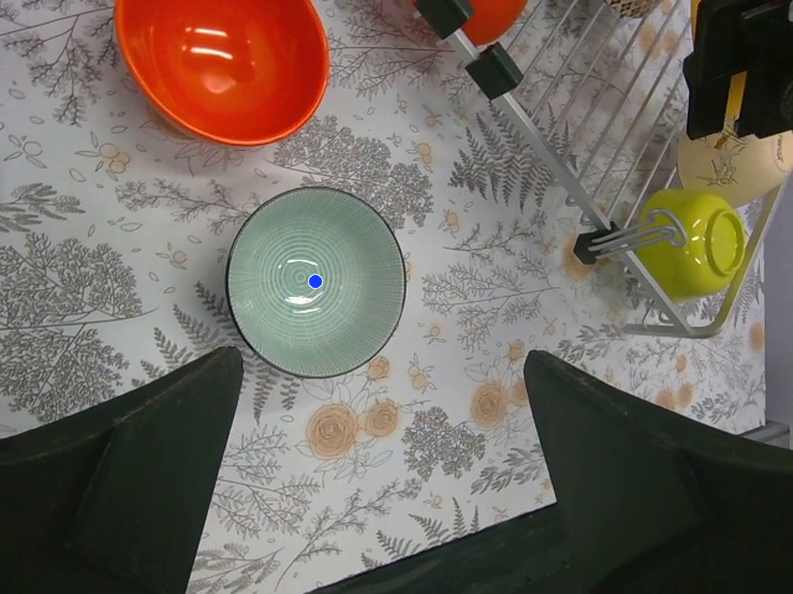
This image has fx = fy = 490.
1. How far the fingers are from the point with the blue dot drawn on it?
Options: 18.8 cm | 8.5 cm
18.8 cm
